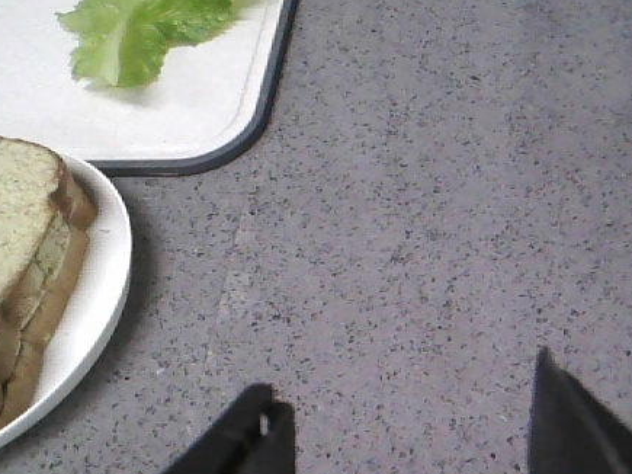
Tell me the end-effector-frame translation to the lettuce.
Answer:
Left: 15.0 cm, up: 4.8 cm, forward: 37.6 cm
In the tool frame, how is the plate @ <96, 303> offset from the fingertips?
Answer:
Left: 14.4 cm, down: 7.7 cm, forward: 20.6 cm
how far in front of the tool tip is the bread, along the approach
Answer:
Approximately 21.7 cm
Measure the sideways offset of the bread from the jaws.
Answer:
Left: 18.1 cm
